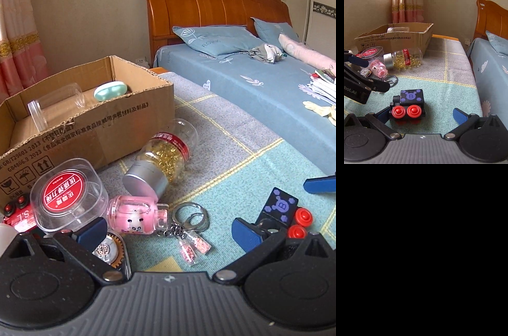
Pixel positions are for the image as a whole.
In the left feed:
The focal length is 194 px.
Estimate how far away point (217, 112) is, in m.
0.299
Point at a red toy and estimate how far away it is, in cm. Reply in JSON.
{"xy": [18, 216], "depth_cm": 14.8}
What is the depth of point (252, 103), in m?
0.624
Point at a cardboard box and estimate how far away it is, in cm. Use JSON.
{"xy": [110, 134], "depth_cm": 19.4}
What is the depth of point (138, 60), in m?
1.240
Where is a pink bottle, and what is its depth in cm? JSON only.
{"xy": [133, 216], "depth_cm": 15.2}
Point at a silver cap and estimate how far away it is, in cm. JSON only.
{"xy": [146, 179], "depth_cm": 16.0}
